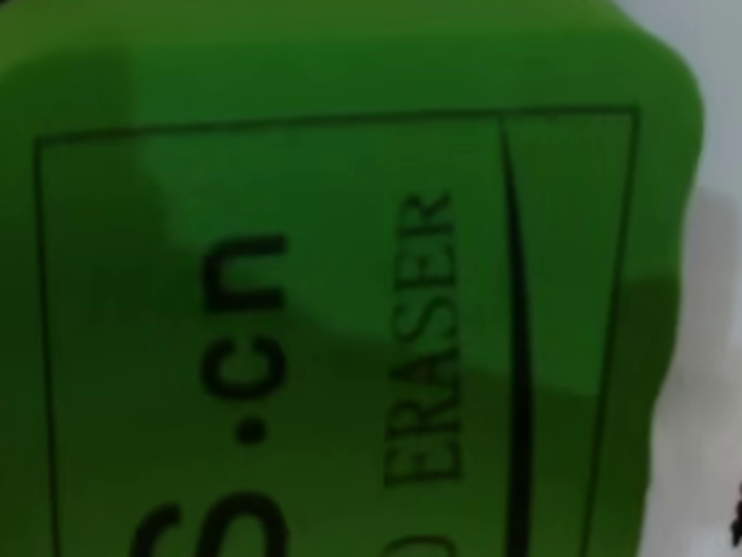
Question: Tell me the end-effector-frame translation to the eraser.
Answer: left by 0.001 m, up by 0.026 m, back by 0.020 m

